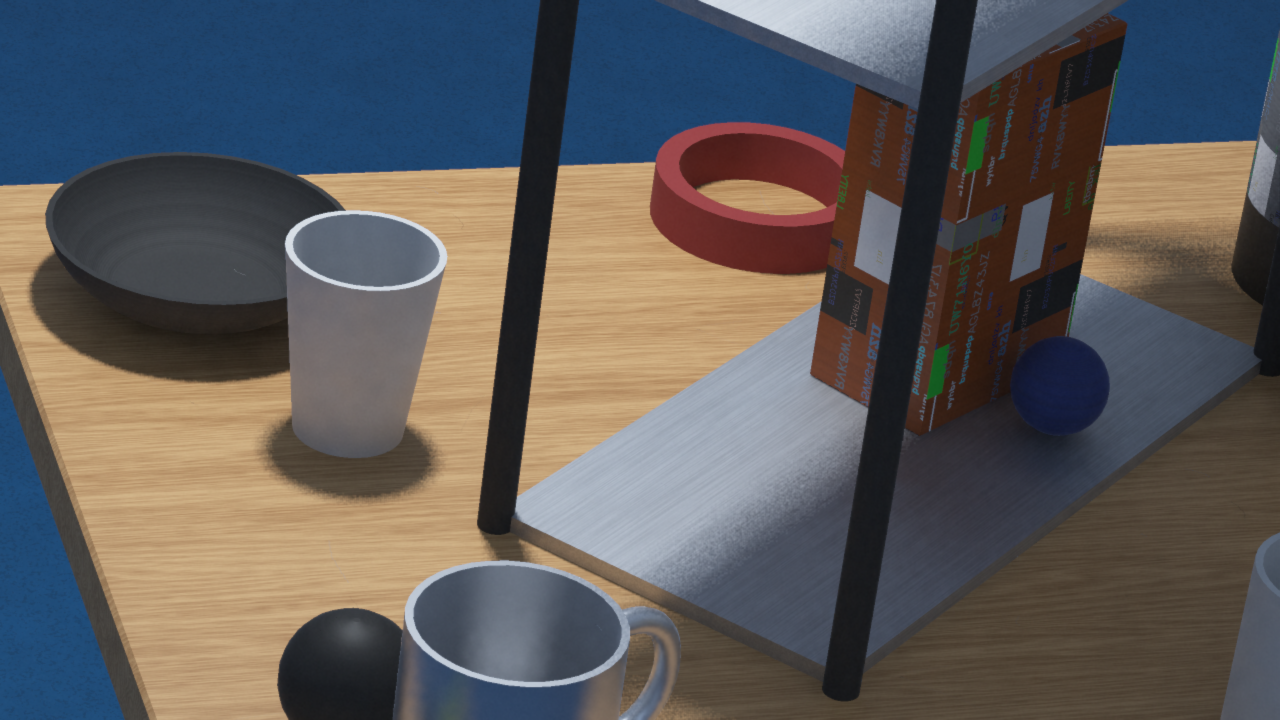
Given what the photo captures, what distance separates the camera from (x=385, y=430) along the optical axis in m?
1.988

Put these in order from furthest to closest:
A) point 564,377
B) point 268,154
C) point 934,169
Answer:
point 268,154
point 564,377
point 934,169

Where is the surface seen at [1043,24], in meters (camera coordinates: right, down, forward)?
(0.150, -0.124, 1.822)

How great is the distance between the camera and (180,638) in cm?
186.3

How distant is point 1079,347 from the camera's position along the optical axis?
6.701 feet

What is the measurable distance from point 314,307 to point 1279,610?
405mm

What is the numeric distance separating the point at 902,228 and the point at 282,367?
1.193ft

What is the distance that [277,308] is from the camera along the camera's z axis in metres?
2.031

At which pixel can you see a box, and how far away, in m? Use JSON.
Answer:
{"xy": [984, 232], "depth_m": 2.013}

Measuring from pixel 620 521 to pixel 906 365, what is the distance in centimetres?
19.6

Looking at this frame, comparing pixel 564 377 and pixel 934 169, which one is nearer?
pixel 934 169

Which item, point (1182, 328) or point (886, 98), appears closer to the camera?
point (886, 98)

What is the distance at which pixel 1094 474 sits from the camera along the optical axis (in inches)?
80.13

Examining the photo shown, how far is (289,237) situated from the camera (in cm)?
196.9

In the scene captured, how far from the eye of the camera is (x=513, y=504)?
1950mm

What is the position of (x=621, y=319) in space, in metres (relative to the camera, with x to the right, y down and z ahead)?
(-0.008, -0.017, 2.115)

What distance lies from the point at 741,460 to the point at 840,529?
60 mm

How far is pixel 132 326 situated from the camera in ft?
6.759
